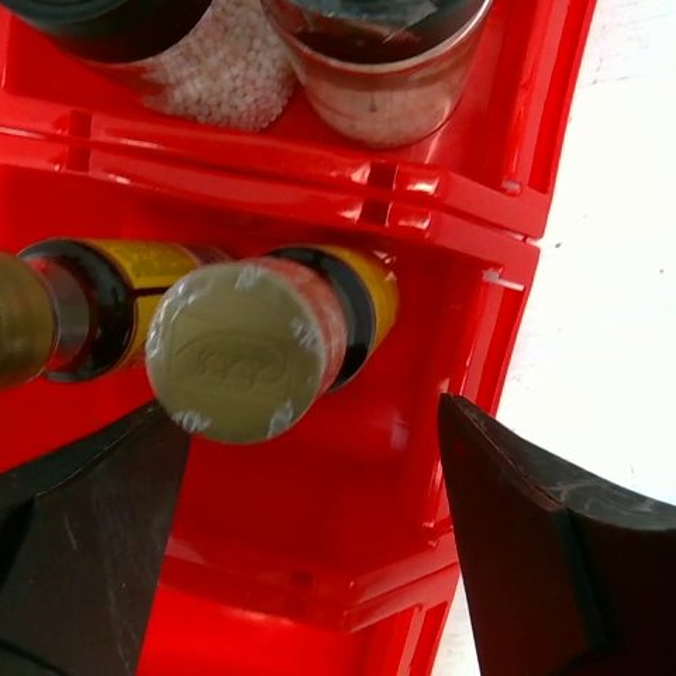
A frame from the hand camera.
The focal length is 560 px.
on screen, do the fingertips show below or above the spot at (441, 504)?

above

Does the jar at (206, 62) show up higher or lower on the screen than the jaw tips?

higher

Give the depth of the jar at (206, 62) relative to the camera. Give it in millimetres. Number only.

165

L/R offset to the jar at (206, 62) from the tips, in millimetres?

left: 33

